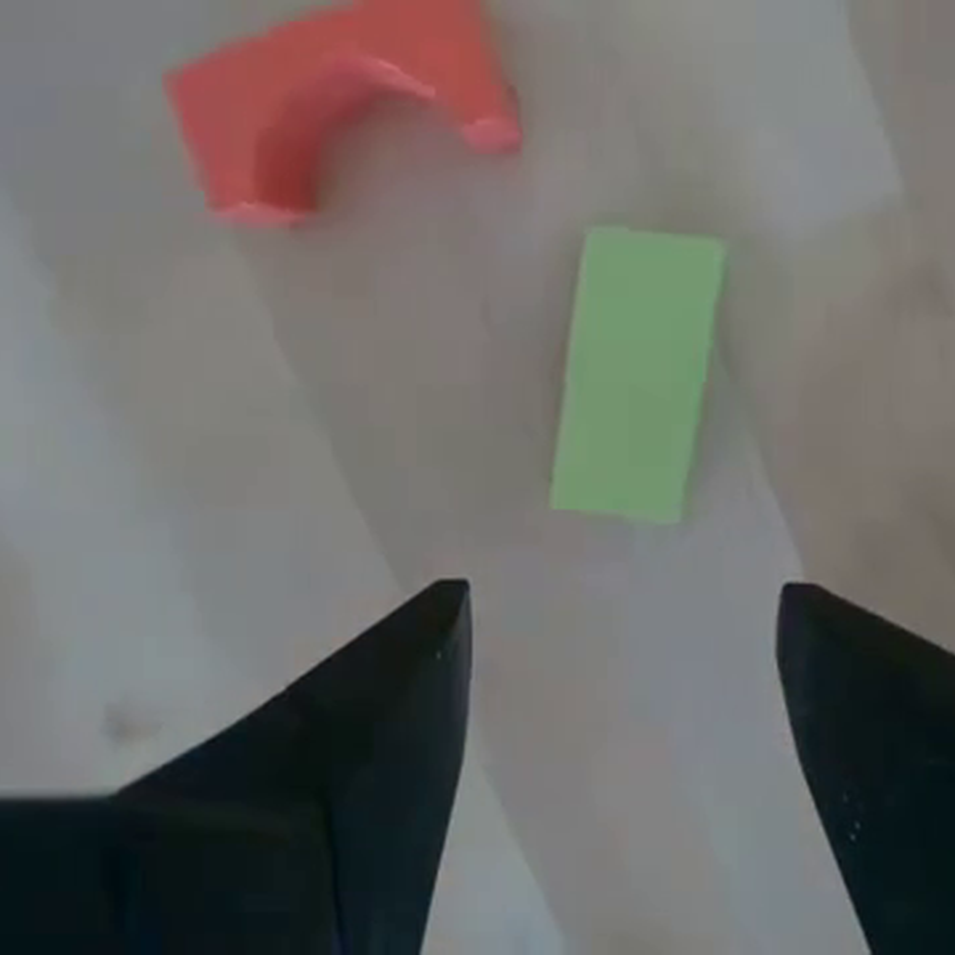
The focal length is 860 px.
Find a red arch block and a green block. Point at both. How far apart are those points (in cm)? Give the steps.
Red arch block: pixel (269, 94), depth ≈ 16.1 cm
Green block: pixel (640, 343), depth ≈ 17.9 cm
Difference in the image plane ≈ 8.4 cm
Depth difference = 17.9 - 16.1 = 1.8 cm
Straight-line distance = √(difference in the image plane² + depth difference²) = √(8.4² + 1.8²) = 8.6 cm
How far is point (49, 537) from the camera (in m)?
0.220
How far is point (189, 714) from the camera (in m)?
0.229
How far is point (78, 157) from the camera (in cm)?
19.5
